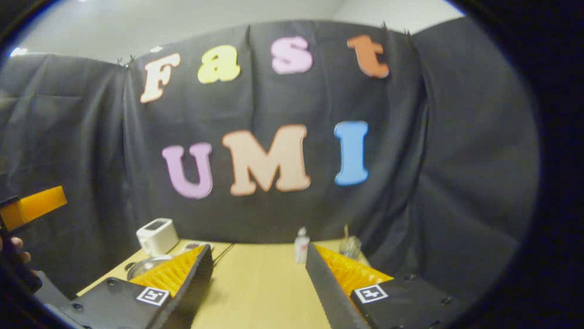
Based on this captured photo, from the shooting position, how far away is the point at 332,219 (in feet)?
2.946

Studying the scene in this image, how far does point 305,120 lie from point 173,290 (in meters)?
0.833

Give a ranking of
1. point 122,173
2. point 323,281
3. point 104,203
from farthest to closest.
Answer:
point 122,173 → point 104,203 → point 323,281

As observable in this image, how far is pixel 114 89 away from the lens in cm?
70.4

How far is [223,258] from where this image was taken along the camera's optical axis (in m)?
0.752

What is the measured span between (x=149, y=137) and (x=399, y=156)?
131.8 centimetres

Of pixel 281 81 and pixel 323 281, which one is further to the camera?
pixel 281 81

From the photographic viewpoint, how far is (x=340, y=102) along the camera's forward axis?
81.9 centimetres

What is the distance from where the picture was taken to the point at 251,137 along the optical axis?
82.9 centimetres

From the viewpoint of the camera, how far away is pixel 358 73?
79.7cm

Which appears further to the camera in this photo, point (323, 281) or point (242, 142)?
point (242, 142)

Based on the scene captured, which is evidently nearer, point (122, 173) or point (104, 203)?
point (104, 203)

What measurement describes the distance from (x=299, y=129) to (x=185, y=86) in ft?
2.071

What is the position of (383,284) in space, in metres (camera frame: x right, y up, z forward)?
(0.050, -0.066, 0.068)

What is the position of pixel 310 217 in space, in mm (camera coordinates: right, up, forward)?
(99, -291, 894)

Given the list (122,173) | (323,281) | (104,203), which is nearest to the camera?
(323,281)

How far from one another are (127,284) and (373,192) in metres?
0.953

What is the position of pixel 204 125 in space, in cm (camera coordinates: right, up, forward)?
(-40.9, 21.7, 81.3)

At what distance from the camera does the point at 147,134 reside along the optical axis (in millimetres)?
806

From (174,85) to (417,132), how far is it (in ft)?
4.259

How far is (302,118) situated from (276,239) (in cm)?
69.1

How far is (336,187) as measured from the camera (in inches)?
34.41

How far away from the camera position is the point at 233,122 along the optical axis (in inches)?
32.20
